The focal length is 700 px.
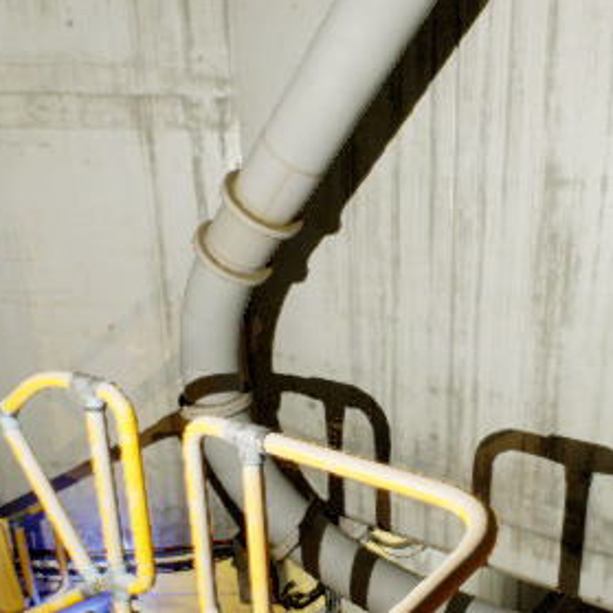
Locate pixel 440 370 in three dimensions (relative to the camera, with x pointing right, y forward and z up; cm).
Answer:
(116, 584, -55)

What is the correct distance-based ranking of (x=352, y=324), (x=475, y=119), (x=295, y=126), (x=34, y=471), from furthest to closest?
1. (x=352, y=324)
2. (x=475, y=119)
3. (x=295, y=126)
4. (x=34, y=471)

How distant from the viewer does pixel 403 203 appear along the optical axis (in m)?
5.82

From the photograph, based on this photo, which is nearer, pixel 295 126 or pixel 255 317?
pixel 295 126

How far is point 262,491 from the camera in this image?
9.04 feet

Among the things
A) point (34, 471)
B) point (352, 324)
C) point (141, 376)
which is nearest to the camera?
point (34, 471)

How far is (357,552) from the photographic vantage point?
6254 mm

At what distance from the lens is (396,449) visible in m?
6.31

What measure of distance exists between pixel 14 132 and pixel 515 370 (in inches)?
197

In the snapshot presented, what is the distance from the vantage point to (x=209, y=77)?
6.83 metres

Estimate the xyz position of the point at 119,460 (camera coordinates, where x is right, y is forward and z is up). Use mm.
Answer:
(-1908, 7744, -1670)

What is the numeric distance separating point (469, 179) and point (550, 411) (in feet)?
6.26

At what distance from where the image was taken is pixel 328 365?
263 inches

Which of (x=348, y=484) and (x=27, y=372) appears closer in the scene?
(x=348, y=484)

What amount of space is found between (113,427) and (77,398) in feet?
1.46

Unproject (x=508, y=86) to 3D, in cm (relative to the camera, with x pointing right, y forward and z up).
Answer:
(147, 505, 155)

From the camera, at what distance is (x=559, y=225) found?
16.2 feet

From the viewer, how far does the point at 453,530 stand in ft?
19.8

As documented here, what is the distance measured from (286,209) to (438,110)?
1422 mm

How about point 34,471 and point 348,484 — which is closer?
point 34,471

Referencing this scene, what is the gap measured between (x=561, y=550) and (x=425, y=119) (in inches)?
142

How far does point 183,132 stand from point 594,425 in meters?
4.51

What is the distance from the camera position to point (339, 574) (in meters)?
6.16
